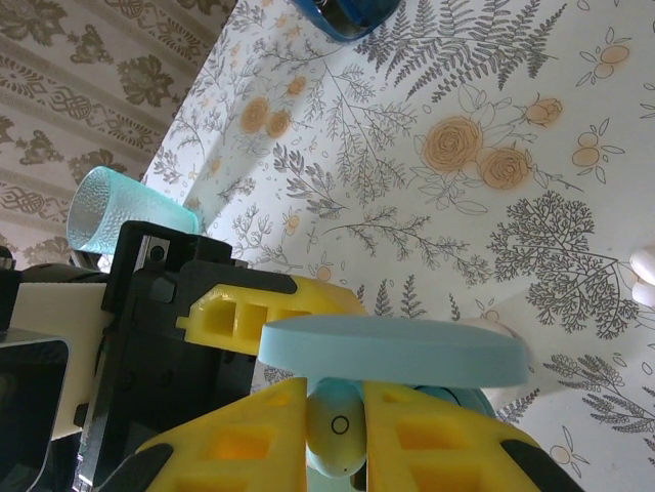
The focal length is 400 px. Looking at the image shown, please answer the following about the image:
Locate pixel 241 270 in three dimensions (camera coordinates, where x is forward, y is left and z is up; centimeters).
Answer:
(12.4, 2.8, -0.8)

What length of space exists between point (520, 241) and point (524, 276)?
0.020 metres

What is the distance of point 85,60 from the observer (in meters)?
0.478

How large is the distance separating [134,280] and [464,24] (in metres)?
0.280

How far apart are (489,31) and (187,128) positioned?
1.129ft

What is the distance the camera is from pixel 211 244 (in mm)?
163

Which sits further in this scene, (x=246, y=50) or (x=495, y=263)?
(x=246, y=50)

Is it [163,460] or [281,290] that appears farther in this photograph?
[281,290]

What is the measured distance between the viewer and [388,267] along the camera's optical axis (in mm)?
275

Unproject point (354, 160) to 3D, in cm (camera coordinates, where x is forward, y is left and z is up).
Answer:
(31.4, -1.9, 6.7)

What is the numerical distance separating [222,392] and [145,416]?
0.034 m

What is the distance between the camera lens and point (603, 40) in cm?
22.8

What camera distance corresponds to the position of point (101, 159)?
0.543m

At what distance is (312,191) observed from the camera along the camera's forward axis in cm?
33.2

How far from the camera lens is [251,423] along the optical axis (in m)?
0.071

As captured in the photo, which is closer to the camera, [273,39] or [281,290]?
[281,290]

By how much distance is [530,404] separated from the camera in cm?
20.8

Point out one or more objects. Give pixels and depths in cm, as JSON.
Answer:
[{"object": "blue mug", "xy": [343, 15], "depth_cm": 27.5}, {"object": "pale teal earbud", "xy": [333, 429], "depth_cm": 8.4}, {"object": "teal tumbler", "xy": [127, 210], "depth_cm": 34.0}]
